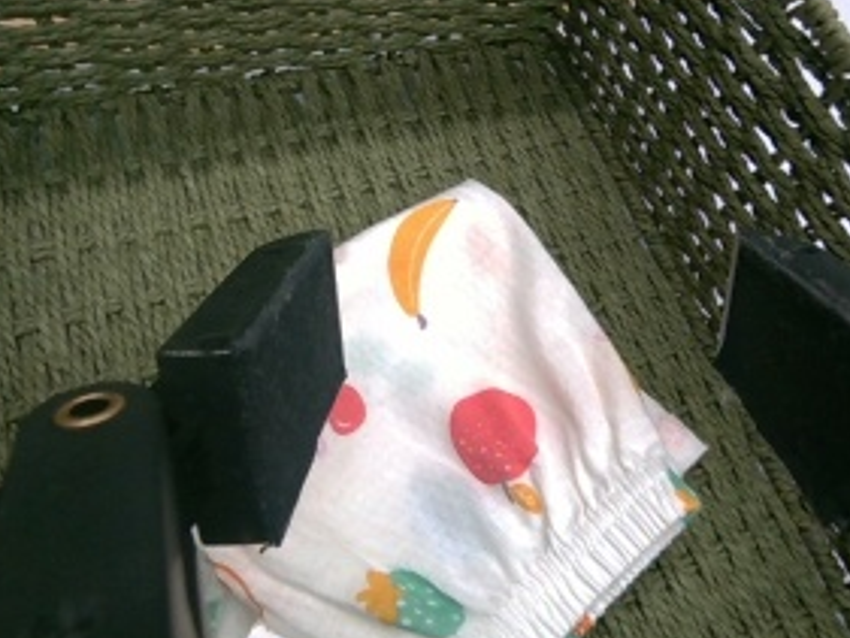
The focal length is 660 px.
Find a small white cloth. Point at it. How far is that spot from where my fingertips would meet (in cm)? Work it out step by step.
Where the fingertips would meet: pixel (528, 292), depth ≈ 10.8 cm
Small white cloth: pixel (494, 445), depth ≈ 19.9 cm
Ahead = object depth - fingertip depth = 19.9 - 10.8 = 9.1 cm
Right of the fingertips ≈ -0.6 cm
Down from the fingertips ≈ 4.2 cm
Distance = √(ahead² + right² + down²) = √(9.1² + (-0.6)² + 4.2²) = 10.0 cm
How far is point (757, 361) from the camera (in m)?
0.100
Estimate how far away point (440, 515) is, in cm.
18.7
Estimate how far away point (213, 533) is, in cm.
8.1
